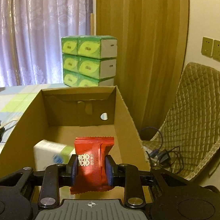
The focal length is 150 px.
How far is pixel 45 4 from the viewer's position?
115.4cm

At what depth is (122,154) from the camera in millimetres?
344

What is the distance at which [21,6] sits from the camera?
108.7cm

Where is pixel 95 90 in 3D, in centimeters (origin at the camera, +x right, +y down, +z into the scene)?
(-3.7, -5.3, 40.1)

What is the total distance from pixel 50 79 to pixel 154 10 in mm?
1365

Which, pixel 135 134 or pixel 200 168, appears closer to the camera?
pixel 135 134

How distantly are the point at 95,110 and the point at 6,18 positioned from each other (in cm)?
157.1

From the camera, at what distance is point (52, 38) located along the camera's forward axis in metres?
1.362

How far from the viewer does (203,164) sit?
1.554 ft

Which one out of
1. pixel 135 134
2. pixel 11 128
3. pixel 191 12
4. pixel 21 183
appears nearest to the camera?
pixel 21 183

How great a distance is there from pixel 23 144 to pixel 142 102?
2.402 feet

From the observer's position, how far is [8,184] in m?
0.061

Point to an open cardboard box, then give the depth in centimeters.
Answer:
(79,112), 42.6 centimeters

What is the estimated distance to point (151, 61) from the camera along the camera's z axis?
753mm

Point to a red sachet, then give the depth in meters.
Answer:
(92, 161), 0.129 meters

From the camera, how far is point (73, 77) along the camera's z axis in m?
0.669

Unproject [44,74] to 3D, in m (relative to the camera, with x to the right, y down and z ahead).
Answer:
(-0.733, -0.418, 1.566)

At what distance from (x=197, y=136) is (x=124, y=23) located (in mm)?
612

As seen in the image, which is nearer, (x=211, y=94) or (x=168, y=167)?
(x=211, y=94)
